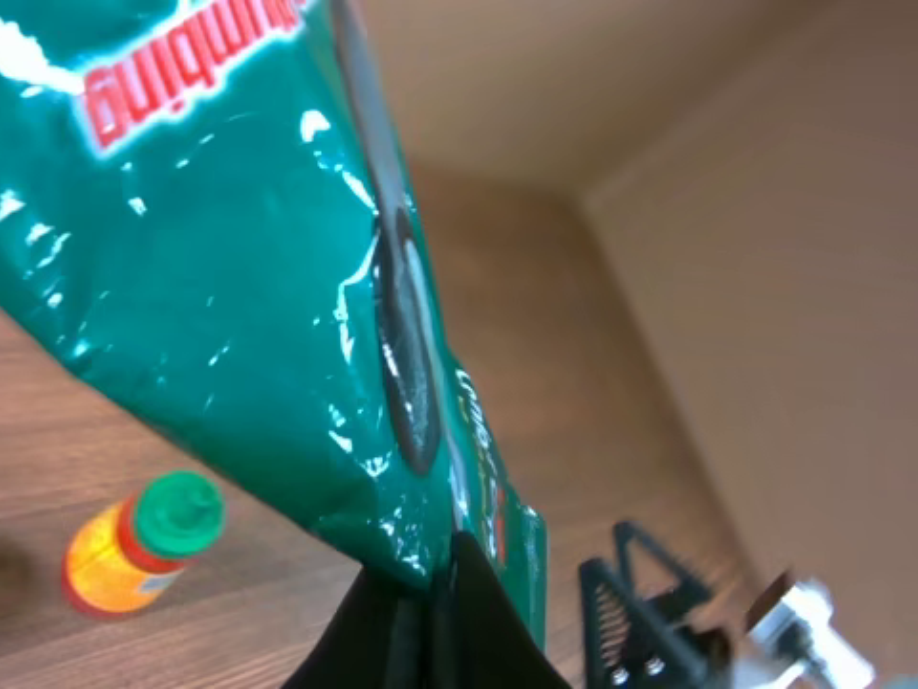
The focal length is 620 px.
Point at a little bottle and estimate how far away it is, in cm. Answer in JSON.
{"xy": [136, 544], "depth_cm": 28.5}
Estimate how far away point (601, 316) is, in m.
0.93
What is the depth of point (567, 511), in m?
0.68
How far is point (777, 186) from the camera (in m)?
0.87
